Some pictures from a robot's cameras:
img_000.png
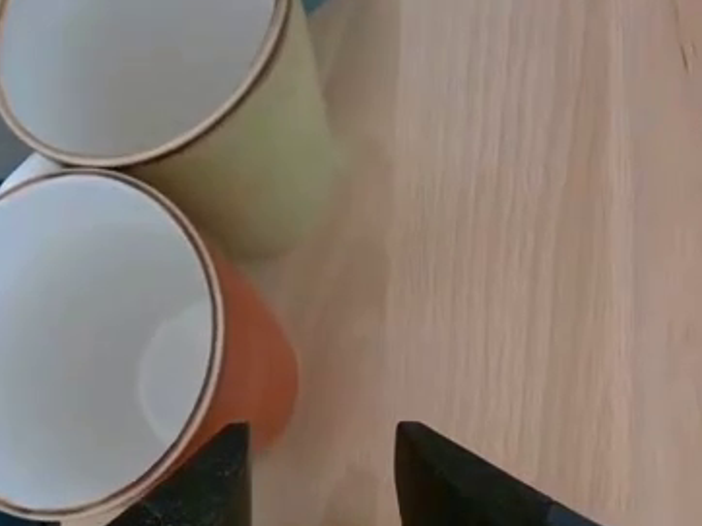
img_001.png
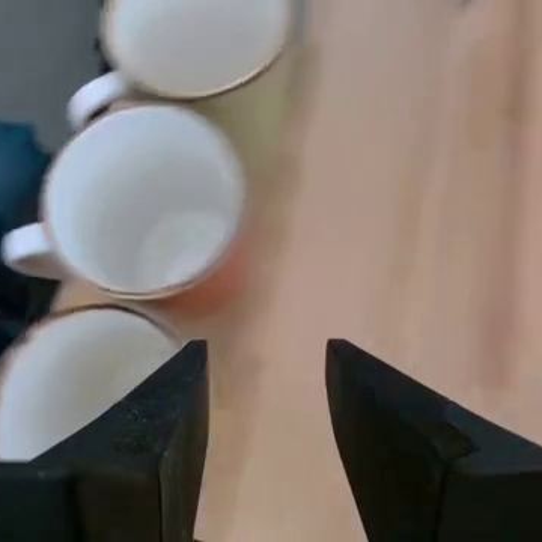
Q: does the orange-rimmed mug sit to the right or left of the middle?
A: Left
